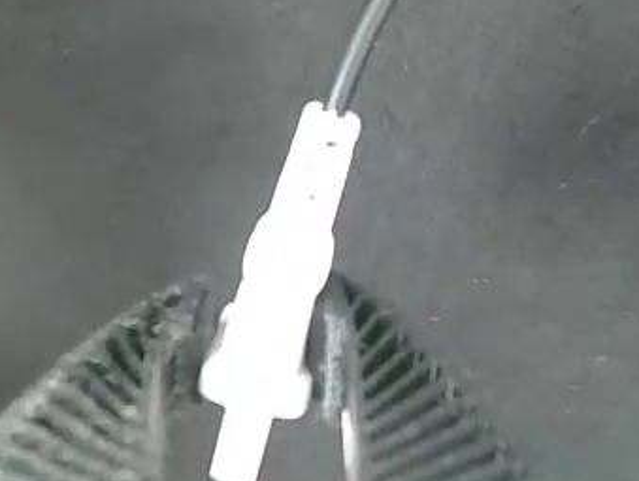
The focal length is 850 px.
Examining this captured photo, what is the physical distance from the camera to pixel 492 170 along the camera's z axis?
0.636 ft

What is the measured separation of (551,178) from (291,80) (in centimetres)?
6.3

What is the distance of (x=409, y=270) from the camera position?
20.4 cm

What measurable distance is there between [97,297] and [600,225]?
0.122 metres

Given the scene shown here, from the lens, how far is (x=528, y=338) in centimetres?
20.6

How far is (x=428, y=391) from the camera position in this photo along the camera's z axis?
0.338ft

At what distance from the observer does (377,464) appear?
0.307ft

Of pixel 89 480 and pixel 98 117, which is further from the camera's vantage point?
pixel 98 117

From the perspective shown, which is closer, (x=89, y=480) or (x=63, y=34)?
(x=89, y=480)

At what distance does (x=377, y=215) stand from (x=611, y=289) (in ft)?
0.186

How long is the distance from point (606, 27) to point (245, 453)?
0.392 feet

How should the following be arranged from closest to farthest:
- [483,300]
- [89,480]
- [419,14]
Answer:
1. [89,480]
2. [419,14]
3. [483,300]

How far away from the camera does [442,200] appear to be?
197 millimetres

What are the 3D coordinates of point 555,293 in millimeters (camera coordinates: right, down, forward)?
(55, 12, 202)

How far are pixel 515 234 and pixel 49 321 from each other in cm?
11.7

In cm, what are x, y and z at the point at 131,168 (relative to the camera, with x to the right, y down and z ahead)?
(-4.5, -1.7, 20.1)

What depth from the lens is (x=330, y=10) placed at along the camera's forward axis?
0.608 ft

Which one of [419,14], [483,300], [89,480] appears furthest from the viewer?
[483,300]

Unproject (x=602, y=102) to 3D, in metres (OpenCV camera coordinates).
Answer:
(0.062, -0.030, 0.187)

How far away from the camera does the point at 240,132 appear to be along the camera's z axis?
0.196m

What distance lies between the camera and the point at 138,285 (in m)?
0.211

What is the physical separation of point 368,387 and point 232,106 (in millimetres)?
105

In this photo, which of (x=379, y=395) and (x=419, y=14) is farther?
(x=419, y=14)
